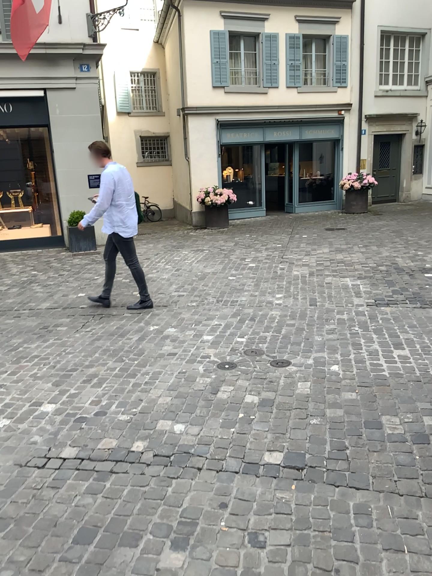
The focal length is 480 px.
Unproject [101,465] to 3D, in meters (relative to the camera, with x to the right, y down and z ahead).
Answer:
(-0.62, 1.01, 2.63)

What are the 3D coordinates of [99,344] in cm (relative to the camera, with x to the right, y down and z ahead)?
(-105, 57, 435)

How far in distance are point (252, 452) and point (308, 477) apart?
0.35 m

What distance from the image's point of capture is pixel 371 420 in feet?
9.53

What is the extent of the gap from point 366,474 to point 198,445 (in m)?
0.93

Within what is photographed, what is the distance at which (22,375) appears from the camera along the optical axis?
3.79 m

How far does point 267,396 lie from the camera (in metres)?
3.26

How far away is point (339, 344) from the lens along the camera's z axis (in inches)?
160

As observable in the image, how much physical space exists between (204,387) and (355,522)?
1.52m

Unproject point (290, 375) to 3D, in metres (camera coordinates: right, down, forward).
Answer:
(0.55, 0.69, 3.54)

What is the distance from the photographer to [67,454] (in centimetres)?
275

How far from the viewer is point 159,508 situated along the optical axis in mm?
2271

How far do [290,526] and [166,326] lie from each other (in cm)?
284

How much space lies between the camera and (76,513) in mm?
2260

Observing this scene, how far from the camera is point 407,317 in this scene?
182 inches

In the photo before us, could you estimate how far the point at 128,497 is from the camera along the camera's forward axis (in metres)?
2.36

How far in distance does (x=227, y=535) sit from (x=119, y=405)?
1.41 meters
